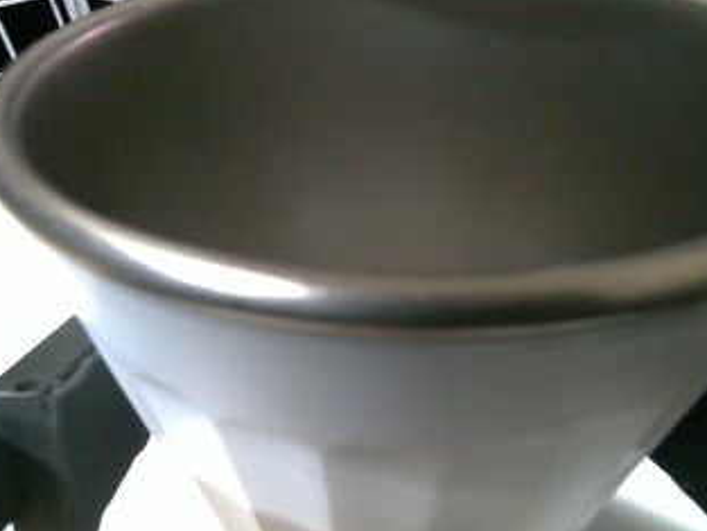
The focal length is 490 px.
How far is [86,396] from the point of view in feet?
0.216

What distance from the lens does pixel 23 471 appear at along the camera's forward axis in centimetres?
6.2

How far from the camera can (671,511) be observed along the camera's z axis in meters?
0.117

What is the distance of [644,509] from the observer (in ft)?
0.388

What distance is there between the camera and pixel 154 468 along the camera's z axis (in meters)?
0.126

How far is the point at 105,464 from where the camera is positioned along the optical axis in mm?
70

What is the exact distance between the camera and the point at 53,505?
0.063 metres

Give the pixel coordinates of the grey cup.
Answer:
(389, 220)

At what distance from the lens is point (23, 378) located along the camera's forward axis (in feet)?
0.205
